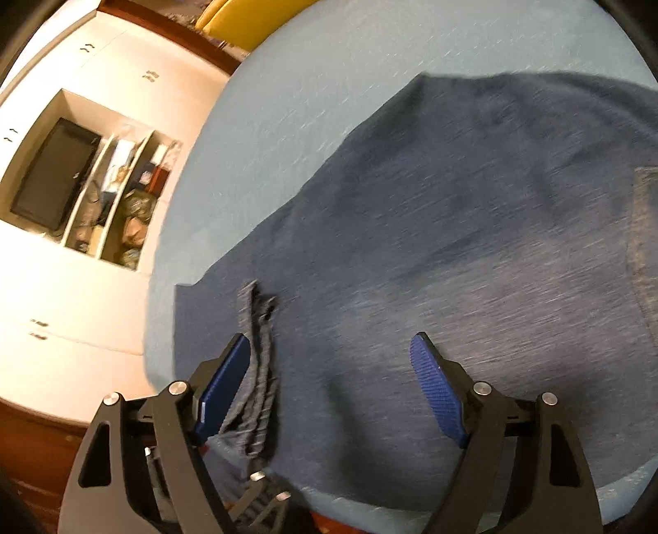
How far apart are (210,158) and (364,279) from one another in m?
0.588

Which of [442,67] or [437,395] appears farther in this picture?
[442,67]

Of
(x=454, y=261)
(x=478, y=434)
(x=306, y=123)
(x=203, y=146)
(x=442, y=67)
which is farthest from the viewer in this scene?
(x=203, y=146)

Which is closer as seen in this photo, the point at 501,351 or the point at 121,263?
the point at 501,351

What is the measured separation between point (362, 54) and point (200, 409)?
456 mm

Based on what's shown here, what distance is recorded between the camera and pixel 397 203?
0.160 m

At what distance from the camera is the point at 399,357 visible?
13.7 cm

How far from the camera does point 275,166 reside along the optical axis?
32.0 centimetres

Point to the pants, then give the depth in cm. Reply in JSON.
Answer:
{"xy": [473, 230], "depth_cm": 12.2}

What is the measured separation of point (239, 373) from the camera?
0.097 m

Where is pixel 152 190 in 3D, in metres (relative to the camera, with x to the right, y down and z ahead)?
(-1.235, -0.570, 1.383)

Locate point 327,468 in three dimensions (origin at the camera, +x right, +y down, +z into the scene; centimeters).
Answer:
(-0.2, 13.9, 14.2)

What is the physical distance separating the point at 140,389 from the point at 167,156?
5.304ft

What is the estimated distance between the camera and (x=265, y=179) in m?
0.325

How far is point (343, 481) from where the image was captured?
131mm

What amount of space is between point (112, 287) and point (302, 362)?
1.590 m

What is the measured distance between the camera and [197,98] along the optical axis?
1.631 meters

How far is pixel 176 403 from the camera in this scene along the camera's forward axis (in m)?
0.063
